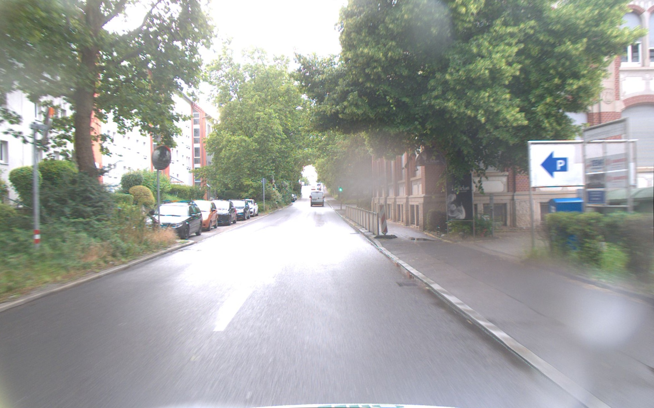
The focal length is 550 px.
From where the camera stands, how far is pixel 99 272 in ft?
37.7

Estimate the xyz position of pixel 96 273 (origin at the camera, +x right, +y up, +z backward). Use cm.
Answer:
(-490, -145, -1143)

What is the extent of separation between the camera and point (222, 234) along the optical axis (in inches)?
1001

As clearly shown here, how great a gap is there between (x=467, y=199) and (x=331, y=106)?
555cm

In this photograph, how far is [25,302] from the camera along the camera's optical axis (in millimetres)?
8341

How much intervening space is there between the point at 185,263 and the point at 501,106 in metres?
9.26

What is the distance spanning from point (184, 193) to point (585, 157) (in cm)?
4408

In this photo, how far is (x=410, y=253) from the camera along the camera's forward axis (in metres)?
15.7

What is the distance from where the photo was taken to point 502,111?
15006 mm

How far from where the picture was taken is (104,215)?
48.7 ft

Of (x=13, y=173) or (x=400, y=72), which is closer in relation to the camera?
(x=400, y=72)

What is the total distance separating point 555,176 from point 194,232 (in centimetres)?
1635

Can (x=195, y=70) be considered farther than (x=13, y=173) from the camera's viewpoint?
No

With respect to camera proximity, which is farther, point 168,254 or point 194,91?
point 194,91

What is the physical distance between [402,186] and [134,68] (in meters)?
16.7

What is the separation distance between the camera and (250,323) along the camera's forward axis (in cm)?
700

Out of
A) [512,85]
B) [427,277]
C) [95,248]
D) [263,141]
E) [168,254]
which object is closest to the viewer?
[427,277]

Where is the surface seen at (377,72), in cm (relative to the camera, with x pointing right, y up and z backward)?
(137, 369, -1657)

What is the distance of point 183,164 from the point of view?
7130cm

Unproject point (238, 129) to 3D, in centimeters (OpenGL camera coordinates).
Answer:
(-1017, 739, -5966)

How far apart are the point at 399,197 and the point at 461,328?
81.0ft

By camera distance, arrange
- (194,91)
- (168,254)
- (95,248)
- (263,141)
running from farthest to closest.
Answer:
(263,141) → (194,91) → (168,254) → (95,248)

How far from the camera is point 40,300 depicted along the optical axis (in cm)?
877
